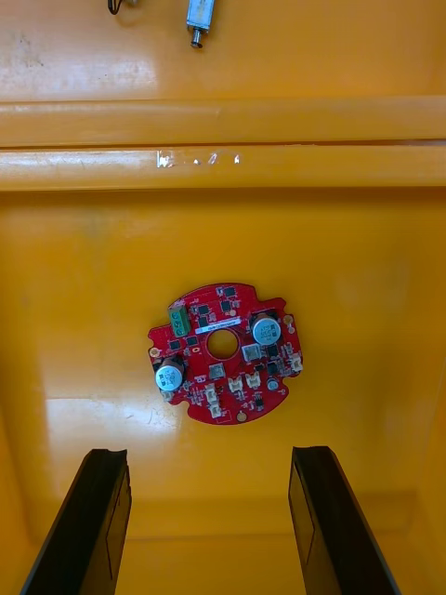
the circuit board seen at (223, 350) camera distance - 8.9in
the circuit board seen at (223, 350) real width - 3.5in
